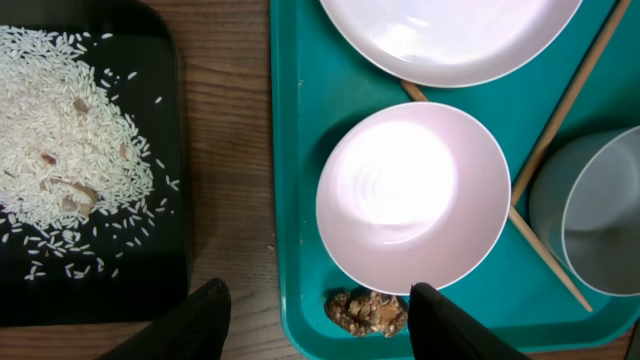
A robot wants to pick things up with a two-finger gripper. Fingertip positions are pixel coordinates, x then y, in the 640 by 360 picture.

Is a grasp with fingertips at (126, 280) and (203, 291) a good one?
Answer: No

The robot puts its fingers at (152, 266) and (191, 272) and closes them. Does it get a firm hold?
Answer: No

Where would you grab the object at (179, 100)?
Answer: [[166, 181], [204, 183]]

